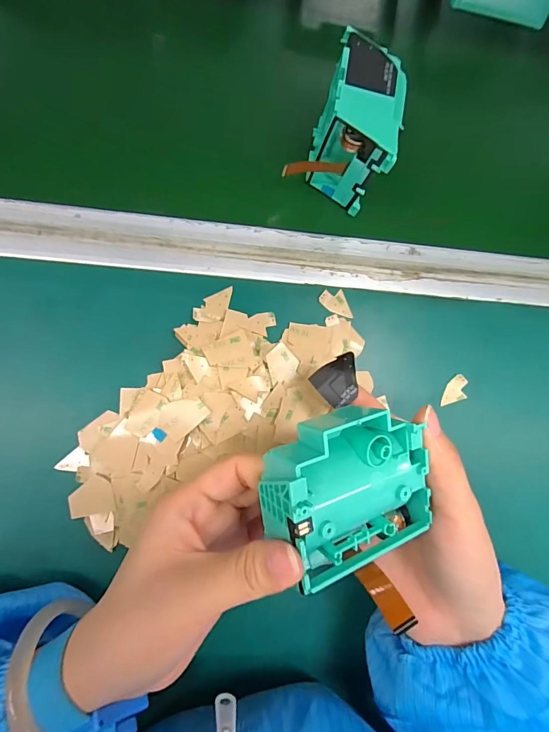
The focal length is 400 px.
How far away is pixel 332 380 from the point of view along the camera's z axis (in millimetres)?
242

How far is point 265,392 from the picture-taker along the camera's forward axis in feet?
0.85

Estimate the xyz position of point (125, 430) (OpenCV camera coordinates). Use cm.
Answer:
(-9.5, 4.1, 25.4)

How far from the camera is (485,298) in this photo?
11.87 inches

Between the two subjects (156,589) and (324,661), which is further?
(324,661)

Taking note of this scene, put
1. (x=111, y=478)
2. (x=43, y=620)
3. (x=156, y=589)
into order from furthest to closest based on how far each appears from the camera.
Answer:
(x=111, y=478) > (x=43, y=620) > (x=156, y=589)

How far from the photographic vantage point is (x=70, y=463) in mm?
252

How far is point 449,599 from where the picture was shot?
7.56 inches

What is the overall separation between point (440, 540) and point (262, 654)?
15.8cm

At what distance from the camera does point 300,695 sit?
224 millimetres

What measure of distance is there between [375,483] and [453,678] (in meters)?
0.12

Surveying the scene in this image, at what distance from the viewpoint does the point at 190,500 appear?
183mm

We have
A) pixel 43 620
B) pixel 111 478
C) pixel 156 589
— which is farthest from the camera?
pixel 111 478

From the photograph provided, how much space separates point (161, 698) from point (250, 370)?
0.20 metres

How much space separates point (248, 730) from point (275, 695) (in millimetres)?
29

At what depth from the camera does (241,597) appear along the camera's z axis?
0.532 feet

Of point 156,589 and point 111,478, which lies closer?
point 156,589

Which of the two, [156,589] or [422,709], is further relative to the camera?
[422,709]

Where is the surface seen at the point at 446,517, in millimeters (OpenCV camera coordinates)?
(81, 71, 188)

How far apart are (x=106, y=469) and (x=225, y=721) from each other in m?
0.15

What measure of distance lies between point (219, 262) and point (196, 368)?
0.08 meters

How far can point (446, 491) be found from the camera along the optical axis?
0.19 metres

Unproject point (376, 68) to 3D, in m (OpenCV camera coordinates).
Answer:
(0.058, -0.168, 0.225)
